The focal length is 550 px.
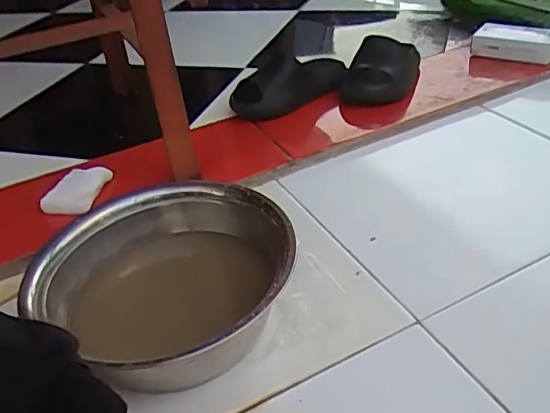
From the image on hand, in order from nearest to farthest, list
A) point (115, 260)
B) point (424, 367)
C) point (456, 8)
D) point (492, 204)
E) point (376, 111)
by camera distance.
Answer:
point (424, 367)
point (115, 260)
point (376, 111)
point (492, 204)
point (456, 8)

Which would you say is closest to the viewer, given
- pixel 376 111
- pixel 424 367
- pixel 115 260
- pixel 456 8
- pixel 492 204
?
pixel 424 367

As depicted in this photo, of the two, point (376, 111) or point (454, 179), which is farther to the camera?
point (454, 179)

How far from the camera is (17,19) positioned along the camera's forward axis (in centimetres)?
186.5

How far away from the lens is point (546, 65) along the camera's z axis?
1.012 meters

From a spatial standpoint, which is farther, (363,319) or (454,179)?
(454,179)

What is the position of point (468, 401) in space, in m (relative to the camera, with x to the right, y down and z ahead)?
(0.176, 0.177, 0.496)

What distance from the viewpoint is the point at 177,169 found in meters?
0.827

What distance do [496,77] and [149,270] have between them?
746mm

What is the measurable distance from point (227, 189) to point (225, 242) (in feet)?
0.207

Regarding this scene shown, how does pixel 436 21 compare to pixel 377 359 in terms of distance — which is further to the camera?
pixel 436 21

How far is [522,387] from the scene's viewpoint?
37.28 inches

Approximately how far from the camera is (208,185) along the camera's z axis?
0.662m

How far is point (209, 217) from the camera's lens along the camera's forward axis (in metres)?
0.660

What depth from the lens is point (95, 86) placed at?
4.560ft

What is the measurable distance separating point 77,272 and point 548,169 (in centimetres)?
75.1

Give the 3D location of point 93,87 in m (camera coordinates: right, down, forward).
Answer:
(-0.450, -0.296, 1.394)

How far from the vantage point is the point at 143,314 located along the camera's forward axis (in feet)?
2.062

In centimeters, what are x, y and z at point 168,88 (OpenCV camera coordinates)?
(-13.9, -15.5, 72.9)

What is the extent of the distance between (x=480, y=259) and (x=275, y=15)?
0.792m

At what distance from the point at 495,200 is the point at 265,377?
672 mm

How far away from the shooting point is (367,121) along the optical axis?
0.967 metres

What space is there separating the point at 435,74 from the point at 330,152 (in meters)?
0.357
